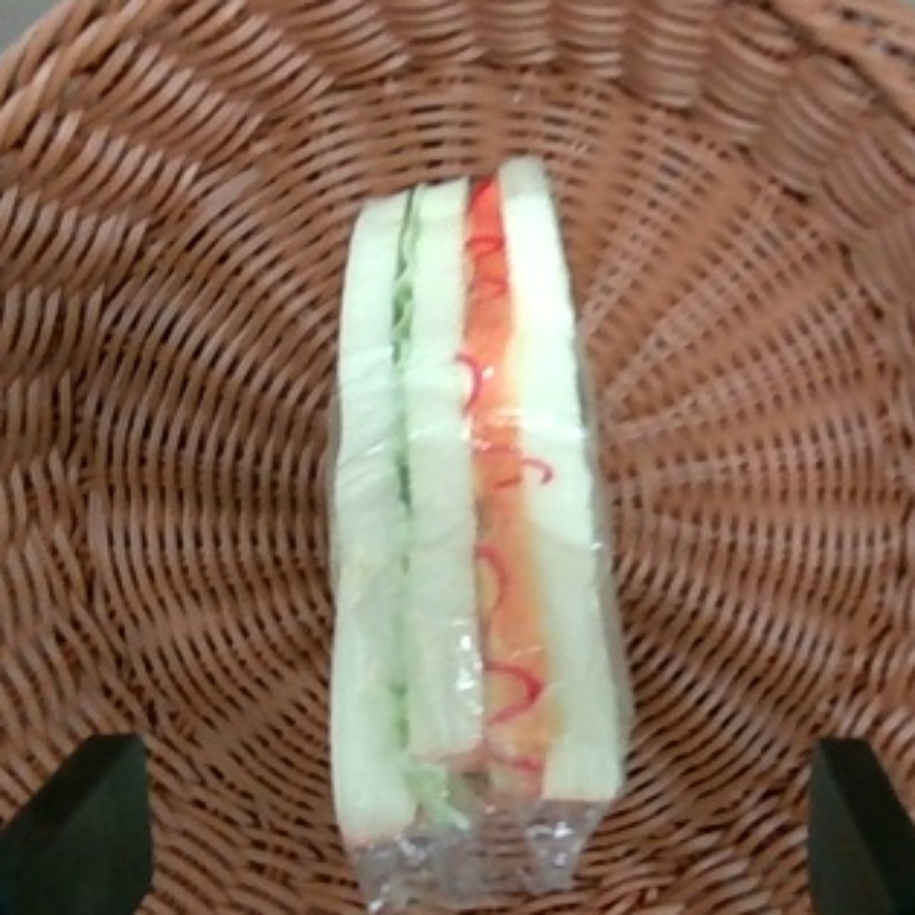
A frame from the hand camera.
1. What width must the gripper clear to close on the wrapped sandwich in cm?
Approx. 4.9 cm
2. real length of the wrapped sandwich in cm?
Approx. 15.1 cm
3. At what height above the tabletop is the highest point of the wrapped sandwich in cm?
Approx. 12.6 cm
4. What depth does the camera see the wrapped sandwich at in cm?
Approx. 18.8 cm
